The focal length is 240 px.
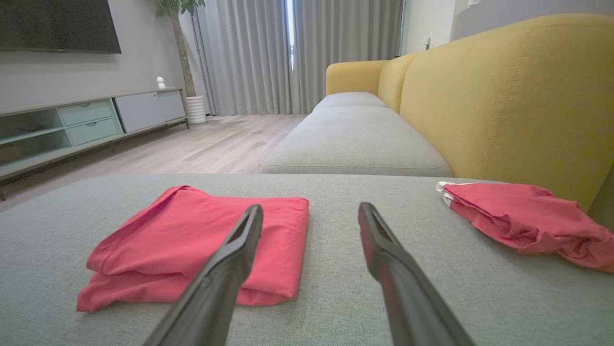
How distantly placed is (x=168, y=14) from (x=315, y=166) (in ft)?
11.86

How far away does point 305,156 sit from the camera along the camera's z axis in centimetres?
69.1

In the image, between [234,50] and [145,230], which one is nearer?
[145,230]

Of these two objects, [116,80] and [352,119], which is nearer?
[352,119]

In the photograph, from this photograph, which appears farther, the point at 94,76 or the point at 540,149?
the point at 94,76

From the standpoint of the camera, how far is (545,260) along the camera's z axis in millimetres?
245

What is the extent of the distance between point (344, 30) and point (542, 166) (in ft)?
11.01

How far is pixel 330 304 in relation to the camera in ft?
0.69

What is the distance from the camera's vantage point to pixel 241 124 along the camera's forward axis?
10.250ft

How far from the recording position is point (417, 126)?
1.07m

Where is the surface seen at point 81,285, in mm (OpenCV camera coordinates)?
(-242, 100, 243)

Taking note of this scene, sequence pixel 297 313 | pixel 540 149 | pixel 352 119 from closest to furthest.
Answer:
1. pixel 297 313
2. pixel 540 149
3. pixel 352 119

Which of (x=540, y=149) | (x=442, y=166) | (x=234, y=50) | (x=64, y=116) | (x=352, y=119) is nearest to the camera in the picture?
(x=540, y=149)

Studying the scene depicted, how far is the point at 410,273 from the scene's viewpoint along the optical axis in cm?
7.0

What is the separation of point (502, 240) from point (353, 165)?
0.42m

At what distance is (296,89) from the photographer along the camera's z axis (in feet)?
11.69

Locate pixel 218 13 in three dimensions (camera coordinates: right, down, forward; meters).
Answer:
(-1.269, -2.530, 3.279)

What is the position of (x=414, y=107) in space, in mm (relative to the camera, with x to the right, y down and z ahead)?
(525, -415, 1156)

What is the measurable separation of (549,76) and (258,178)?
61.5cm

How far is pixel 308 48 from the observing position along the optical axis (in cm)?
329.5

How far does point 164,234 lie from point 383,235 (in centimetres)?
24.5

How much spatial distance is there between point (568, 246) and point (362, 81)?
105.28 inches

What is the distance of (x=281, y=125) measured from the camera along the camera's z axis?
2.88 meters
